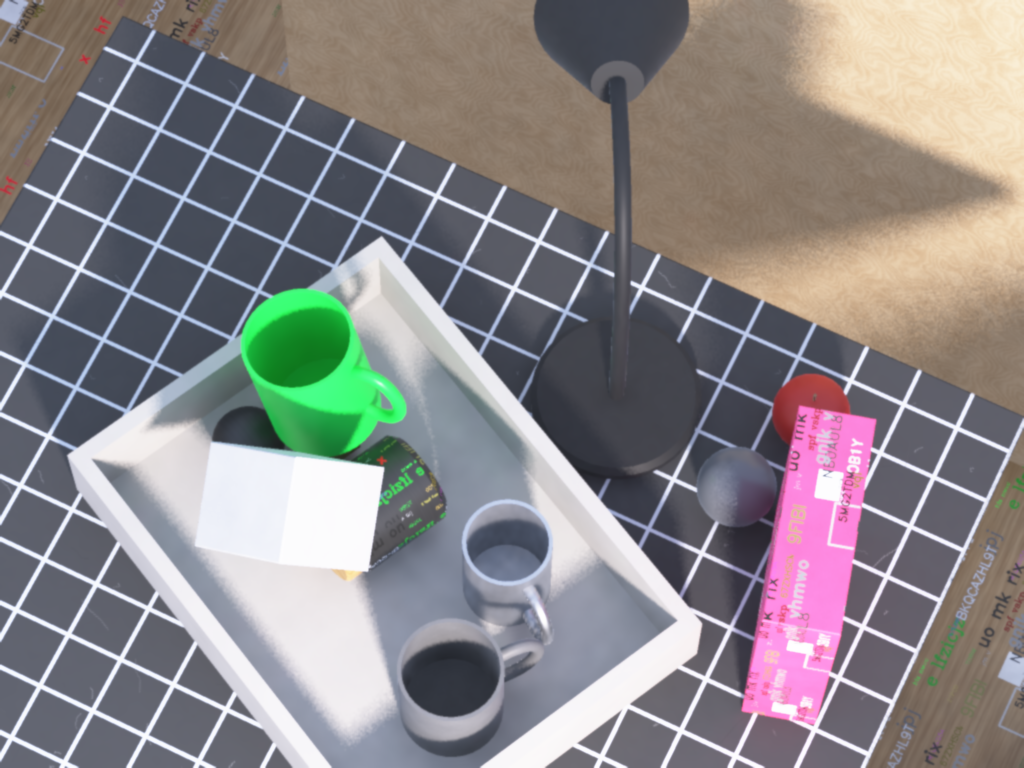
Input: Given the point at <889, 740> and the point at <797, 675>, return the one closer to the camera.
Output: point at <797, 675>
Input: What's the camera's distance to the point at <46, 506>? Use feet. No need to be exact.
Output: 10
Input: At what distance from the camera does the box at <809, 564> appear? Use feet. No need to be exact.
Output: 9
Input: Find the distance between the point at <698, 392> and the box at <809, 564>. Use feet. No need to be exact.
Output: 1
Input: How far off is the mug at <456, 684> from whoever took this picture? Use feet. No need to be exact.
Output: 10
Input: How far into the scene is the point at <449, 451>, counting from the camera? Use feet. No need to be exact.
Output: 10
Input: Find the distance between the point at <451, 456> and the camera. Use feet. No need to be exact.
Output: 10
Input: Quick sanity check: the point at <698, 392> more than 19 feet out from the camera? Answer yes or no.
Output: no
